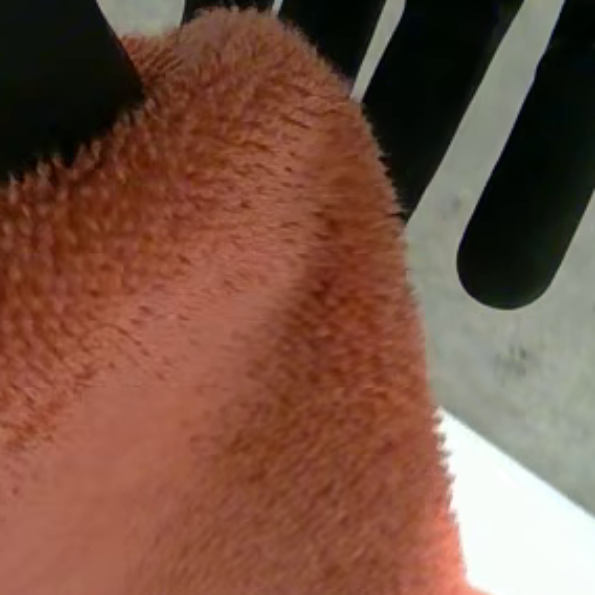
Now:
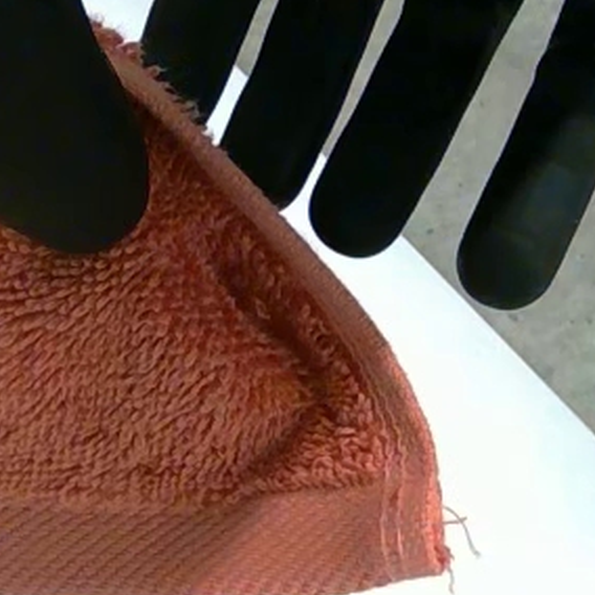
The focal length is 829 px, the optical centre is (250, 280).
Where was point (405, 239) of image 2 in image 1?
out of view
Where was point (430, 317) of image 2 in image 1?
out of view
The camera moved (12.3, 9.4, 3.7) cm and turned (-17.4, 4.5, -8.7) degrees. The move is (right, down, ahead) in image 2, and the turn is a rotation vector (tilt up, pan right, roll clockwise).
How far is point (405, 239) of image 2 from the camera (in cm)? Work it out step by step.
Same point in image 1: out of view, so can't triangulate
Depth ≈ 68.0 cm
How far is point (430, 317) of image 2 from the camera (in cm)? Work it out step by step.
Same point in image 1: out of view, so can't triangulate
Depth ≈ 60.6 cm
